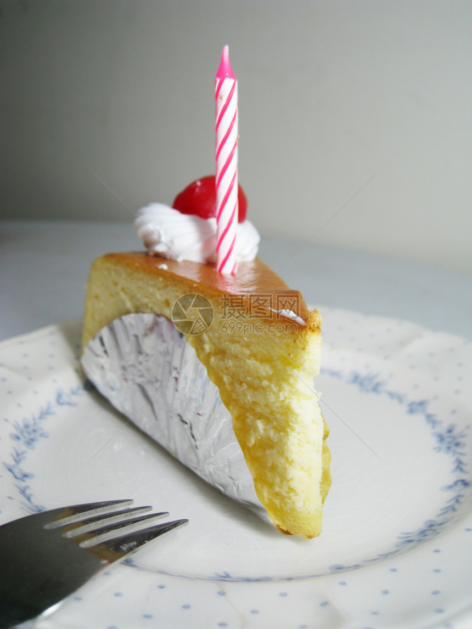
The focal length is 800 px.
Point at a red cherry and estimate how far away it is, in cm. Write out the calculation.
Location: (206, 199)
Edges: (175, 197), (247, 203)
Apparent span = √((247 - 175)² + (203 - 197)²) = 72 px
Physical span ≈ 1.7 cm
Distance from the camera = focal length × physical span / apparent span = 800 × 1.7 / 72 = 18.9 cm
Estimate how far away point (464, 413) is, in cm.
18.4
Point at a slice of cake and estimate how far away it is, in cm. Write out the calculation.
Location: (239, 364)
Edges: (146, 228), (330, 485)
Apparent span = √((330 - 146)² + (485 - 228)²) = 316 px
Physical span ≈ 6.1 cm
Distance from the camera = focal length × physical span / apparent span = 800 × 6.1 / 316 = 15.4 cm
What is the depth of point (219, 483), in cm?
16.0
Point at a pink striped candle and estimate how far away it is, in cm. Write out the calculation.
Location: (226, 165)
Edges: (226, 46), (226, 274)
Apparent span = 274 - 46 = 228 px
Physical span ≈ 5.0 cm
Distance from the camera = focal length × physical span / apparent span = 800 × 5.0 / 228 = 17.5 cm
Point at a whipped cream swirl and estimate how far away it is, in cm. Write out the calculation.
Location: (189, 234)
Edges: (135, 226), (257, 247)
Apparent span = √((257 - 135)² + (247 - 226)²) = 124 px
Physical span ≈ 2.9 cm
Distance from the camera = focal length × physical span / apparent span = 800 × 2.9 / 124 = 18.7 cm
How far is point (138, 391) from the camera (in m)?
0.185
